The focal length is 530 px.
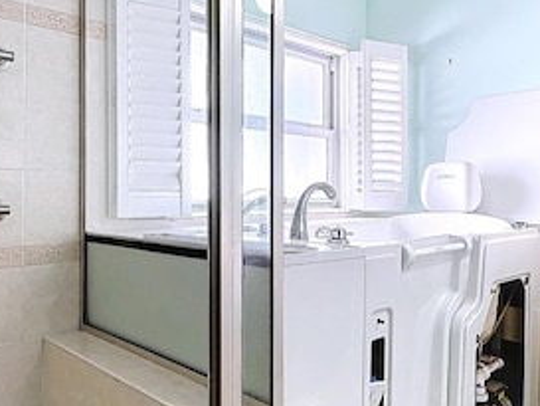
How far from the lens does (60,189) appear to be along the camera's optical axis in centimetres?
182

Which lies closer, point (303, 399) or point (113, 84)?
point (303, 399)

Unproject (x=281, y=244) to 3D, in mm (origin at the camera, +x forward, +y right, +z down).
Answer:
(1177, 24, 90)

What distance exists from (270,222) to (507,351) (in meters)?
1.50

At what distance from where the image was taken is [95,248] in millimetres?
1812

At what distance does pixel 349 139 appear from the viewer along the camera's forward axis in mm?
2908

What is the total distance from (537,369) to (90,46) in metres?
2.18

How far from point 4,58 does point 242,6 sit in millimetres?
931

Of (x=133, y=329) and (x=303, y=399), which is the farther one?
(x=133, y=329)

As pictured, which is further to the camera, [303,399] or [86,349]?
[86,349]

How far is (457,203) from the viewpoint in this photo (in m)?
2.53

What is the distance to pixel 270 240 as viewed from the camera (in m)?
1.17

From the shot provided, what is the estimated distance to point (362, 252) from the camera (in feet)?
4.44

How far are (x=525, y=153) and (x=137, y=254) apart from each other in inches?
73.0

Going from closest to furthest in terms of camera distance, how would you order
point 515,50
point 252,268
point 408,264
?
point 252,268 → point 408,264 → point 515,50

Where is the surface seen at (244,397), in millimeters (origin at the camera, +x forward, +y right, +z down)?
(1122, -56, 402)

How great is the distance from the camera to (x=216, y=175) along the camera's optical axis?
1092mm

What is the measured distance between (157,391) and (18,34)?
4.01 feet

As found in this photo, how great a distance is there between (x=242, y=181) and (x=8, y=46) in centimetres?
108

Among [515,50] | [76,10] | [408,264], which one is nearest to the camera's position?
[408,264]

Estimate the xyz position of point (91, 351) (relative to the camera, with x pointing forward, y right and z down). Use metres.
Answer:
(1.64, -0.55, 0.45)

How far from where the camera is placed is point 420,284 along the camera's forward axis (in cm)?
156

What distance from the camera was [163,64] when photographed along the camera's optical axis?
1.91 metres
